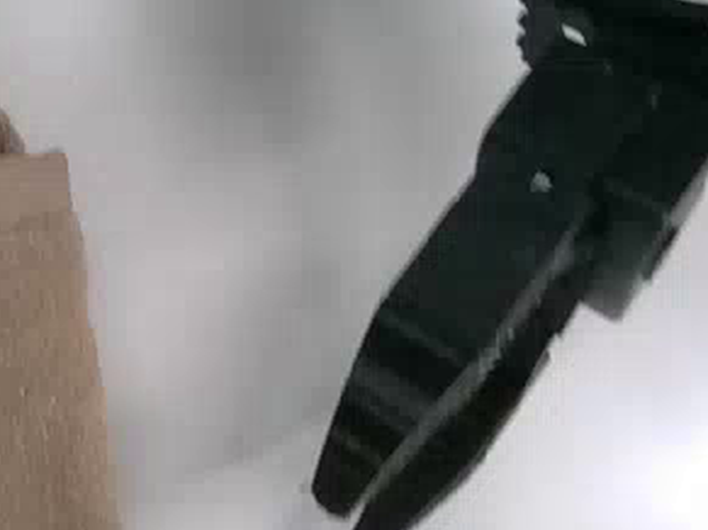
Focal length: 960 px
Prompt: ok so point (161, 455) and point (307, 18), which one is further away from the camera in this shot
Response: point (307, 18)

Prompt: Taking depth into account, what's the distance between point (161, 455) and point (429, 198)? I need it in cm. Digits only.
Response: 16.5

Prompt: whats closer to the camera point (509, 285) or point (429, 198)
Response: point (509, 285)

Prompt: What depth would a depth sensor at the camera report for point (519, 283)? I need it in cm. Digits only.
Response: 23.1

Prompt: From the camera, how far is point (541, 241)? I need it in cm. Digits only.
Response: 23.4

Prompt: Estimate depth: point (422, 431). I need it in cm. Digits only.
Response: 23.6

